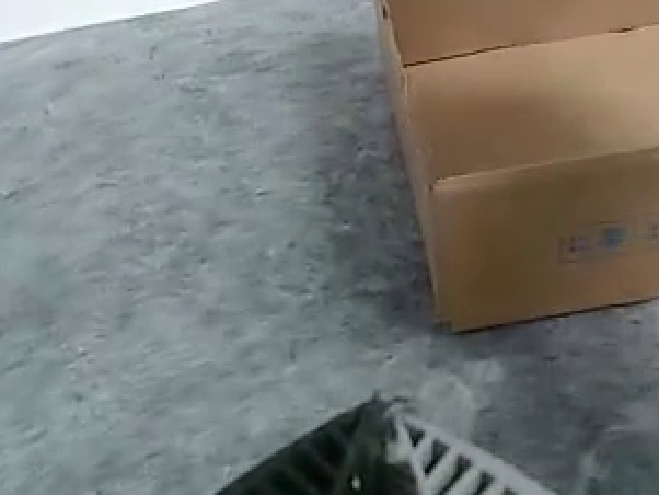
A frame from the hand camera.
Determine the distance from the surface at (x=198, y=196) to the surface at (x=386, y=461). In inches, please. Round it. Number only.
9
So how far away from us is the surface at (x=570, y=347) in this picture (inches)? Round it. Number only.
10
How much farther into the scene does the surface at (x=533, y=134) lie than the surface at (x=318, y=443) (inches)? Round it. Number only.
8
Estimate depth: the surface at (x=438, y=108). In inches, please. Round it. Number only.
14
Does the surface at (x=198, y=196) fall at a range of less than 8 in from the camera? True or false?
False.
Find the distance between the surface at (x=318, y=443) and the surface at (x=570, y=347). In inches, please. Round it. Number only.
6
Give the depth of the surface at (x=386, y=461) relative to the camera. In inches, please. Round it. Number only.
5
What's the distance from my viewpoint to the surface at (x=522, y=49) (inches)? Round it. Number only.
15
